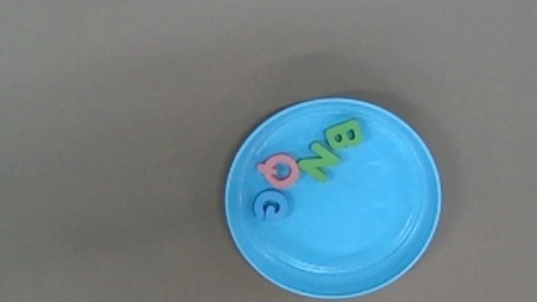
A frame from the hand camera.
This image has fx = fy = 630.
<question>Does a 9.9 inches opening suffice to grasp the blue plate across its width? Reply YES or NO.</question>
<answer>YES</answer>
